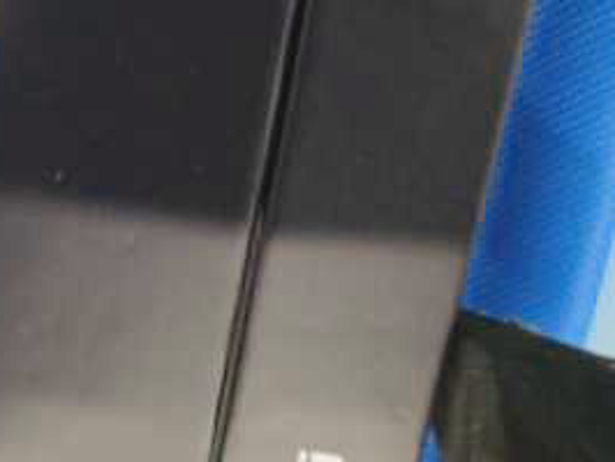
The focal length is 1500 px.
Question: Give the depth of the spot at column 299, row 396 relative to the camera.
Options: 27.1 cm | 15.5 cm | 8.8 cm
Answer: 15.5 cm

Question: For this image, determine the depth of the spot at column 477, row 179.
Options: 14.8 cm | 4.2 cm | 2.2 cm | 7.8 cm
Answer: 14.8 cm

Question: Camera distance of the spot at column 373, row 236?
Options: 61.1 cm | 30.3 cm | 15.0 cm
Answer: 15.0 cm

Question: How far is the spot at column 477, row 179 away from the spot at column 137, row 183?
Options: 5.9 cm | 19.1 cm | 10.6 cm | 3.3 cm
Answer: 3.3 cm

Question: How much distance separates the camera from the spot at column 162, row 259?
Options: 27.1 cm | 15.0 cm
Answer: 15.0 cm

Question: In the actual world, the spot at column 373, row 236 is how far from the spot at column 248, row 121?
Answer: 1.7 cm.

